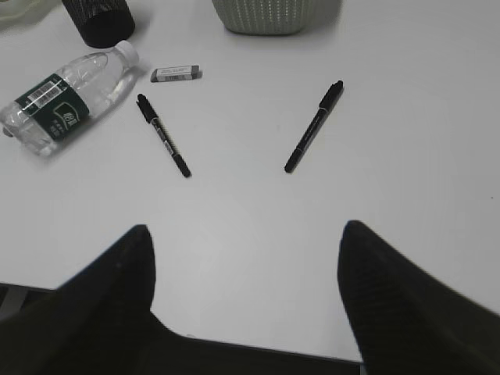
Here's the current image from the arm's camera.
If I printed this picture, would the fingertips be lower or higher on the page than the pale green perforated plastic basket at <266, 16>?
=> lower
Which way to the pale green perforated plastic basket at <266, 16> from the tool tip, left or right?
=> right
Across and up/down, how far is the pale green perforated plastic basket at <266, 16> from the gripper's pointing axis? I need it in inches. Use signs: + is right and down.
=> [1.3, -2.1]
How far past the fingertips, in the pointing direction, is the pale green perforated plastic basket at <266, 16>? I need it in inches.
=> 16.6
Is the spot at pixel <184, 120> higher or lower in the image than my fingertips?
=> higher
